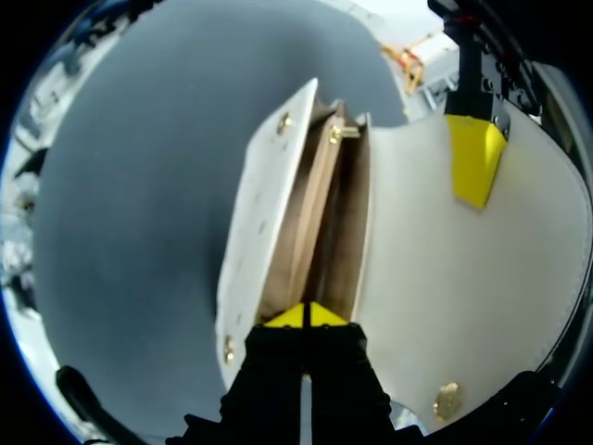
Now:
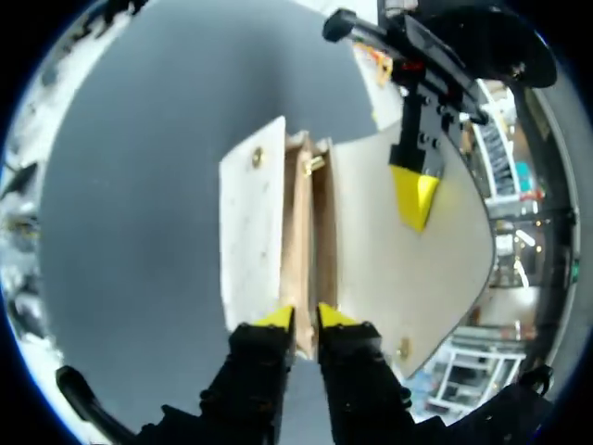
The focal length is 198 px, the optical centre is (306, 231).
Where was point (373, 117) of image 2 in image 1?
[406, 113]
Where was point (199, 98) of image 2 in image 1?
[214, 73]
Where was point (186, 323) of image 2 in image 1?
[169, 320]
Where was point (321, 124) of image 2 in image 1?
[349, 110]
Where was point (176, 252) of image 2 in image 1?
[165, 234]
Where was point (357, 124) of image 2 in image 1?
[388, 116]
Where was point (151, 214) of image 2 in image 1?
[143, 188]
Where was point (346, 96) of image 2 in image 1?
[375, 87]
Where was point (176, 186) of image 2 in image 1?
[175, 159]
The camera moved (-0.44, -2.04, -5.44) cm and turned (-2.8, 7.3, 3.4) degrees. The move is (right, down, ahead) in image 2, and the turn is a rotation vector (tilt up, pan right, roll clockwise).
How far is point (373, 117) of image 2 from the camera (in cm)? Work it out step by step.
Match in image 1: (406, 113)
Lens distortion: too large to triangulate
Depth by eye ≈ 45.4 cm
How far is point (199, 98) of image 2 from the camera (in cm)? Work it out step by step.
Match in image 1: (214, 73)
Lens distortion: too large to triangulate
Depth by eye ≈ 20.7 cm
